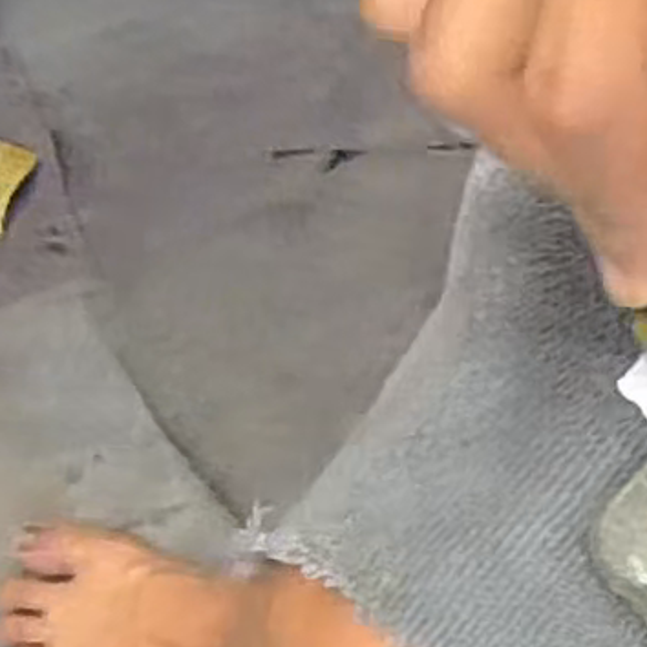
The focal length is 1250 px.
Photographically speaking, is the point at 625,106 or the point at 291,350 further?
the point at 291,350

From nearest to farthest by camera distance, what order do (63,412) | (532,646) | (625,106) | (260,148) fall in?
(625,106) → (532,646) → (63,412) → (260,148)

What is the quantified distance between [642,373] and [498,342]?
0.152 feet

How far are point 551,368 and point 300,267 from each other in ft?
1.891

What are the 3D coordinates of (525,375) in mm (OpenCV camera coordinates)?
(41, 11, 251)

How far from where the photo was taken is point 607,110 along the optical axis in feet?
0.588

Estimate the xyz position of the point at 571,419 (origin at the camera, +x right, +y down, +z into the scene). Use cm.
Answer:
(4.9, 1.9, 24.2)

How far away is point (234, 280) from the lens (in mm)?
824

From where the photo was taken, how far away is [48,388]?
792 millimetres

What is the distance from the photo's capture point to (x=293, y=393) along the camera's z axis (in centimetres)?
78.2

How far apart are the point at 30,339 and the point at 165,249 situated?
10.3cm

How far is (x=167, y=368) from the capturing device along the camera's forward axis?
0.798 m

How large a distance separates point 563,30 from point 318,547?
11.4 cm

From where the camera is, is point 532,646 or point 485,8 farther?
point 532,646

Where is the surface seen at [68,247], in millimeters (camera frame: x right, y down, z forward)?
(-164, -49, 841)

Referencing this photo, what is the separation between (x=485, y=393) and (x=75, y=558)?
0.524 m

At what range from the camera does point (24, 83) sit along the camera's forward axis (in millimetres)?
909

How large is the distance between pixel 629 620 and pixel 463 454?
4.4 centimetres

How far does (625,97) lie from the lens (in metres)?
0.178

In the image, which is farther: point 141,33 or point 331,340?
point 141,33

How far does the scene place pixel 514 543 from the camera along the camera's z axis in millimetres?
228

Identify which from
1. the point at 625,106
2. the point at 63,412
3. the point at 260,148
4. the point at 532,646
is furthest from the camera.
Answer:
the point at 260,148

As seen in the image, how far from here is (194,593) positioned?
0.662m
